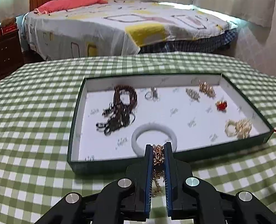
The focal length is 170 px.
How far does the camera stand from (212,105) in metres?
0.333

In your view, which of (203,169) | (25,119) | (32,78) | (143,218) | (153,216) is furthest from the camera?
(32,78)

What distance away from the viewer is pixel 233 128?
27.5 cm

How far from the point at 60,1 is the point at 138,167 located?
7.378 feet

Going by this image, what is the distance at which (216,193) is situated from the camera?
0.062 metres

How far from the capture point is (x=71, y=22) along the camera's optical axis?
807 millimetres

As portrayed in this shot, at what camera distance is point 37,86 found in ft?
1.273

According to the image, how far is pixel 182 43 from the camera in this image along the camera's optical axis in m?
0.832

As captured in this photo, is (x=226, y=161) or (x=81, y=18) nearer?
(x=226, y=161)

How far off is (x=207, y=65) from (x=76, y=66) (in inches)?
16.74

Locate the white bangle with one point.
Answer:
(154, 136)

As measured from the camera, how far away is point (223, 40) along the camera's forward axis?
51.06 inches

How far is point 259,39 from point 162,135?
1718 mm

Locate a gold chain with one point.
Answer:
[157,157]

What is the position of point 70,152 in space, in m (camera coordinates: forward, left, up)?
(0.206, 0.088, -0.052)

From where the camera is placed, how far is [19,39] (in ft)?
5.597

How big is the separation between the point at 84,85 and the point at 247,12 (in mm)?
1693

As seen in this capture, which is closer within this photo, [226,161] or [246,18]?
[226,161]

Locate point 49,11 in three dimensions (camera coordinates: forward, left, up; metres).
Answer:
(1.505, 1.050, 1.110)
